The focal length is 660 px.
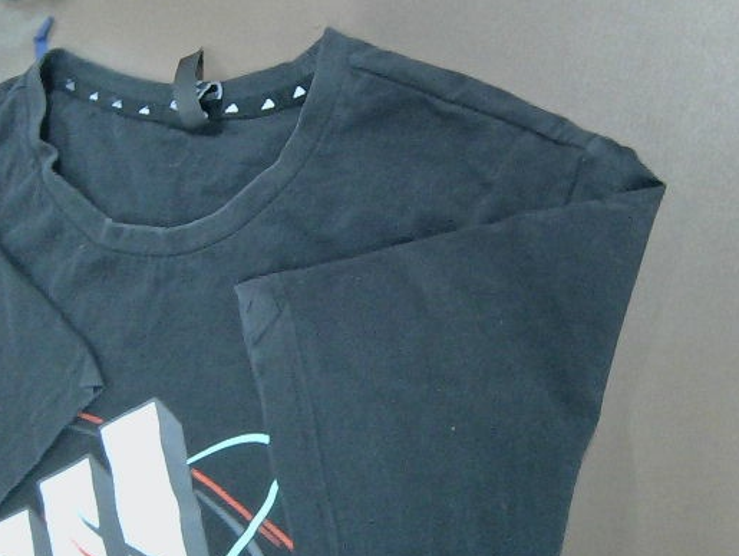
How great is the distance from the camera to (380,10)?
0.34m

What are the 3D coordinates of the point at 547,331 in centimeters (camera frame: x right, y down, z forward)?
(7.6, 2.3, 28.1)

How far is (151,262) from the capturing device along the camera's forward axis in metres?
0.36

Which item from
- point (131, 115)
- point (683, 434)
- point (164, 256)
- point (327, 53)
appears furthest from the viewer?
point (131, 115)

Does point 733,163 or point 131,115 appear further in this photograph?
point 131,115

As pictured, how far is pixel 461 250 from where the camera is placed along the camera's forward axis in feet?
0.98

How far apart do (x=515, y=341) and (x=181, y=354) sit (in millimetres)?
174

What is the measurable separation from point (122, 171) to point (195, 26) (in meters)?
0.09

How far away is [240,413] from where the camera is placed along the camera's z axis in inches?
13.04

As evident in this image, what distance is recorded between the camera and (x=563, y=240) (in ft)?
0.93

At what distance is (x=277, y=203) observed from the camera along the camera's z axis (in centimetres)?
34.0

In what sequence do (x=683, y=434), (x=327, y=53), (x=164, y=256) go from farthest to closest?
(x=164, y=256)
(x=327, y=53)
(x=683, y=434)

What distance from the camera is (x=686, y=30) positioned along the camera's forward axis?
0.29m

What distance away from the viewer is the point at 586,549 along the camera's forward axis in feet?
0.88

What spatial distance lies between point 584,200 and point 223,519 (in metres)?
0.23

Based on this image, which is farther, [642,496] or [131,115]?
[131,115]

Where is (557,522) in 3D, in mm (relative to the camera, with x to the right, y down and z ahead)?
(74, 96, 260)

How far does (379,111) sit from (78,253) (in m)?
0.19

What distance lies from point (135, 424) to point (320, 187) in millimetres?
158

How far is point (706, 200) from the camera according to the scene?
0.28 metres

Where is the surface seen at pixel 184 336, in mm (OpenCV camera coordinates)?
(-97, 31, 349)

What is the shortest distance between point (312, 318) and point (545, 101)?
5.91 inches

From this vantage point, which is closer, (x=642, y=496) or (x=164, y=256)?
(x=642, y=496)
